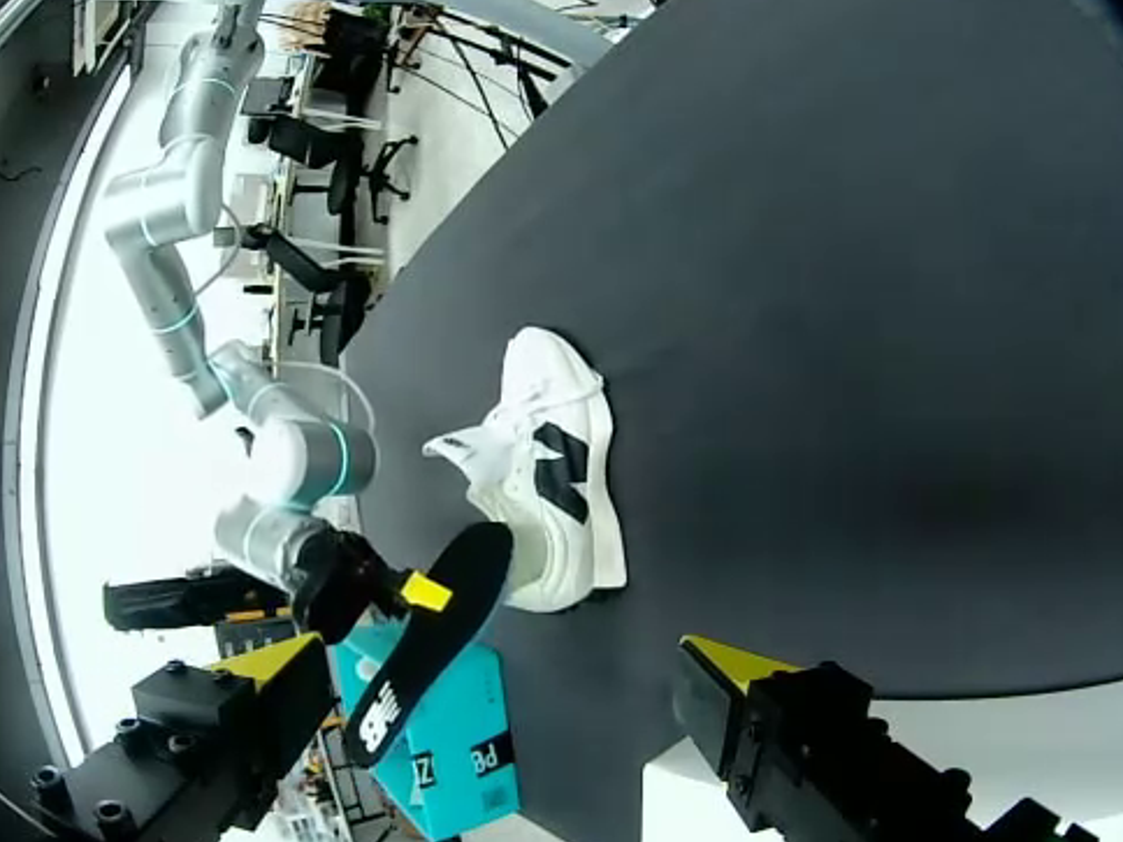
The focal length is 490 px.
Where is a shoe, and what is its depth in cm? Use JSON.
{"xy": [537, 453], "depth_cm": 45.2}
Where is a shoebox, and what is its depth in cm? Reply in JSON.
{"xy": [448, 773], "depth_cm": 58.5}
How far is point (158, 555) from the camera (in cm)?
265.9
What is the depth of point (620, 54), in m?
0.402
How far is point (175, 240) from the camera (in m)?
0.508
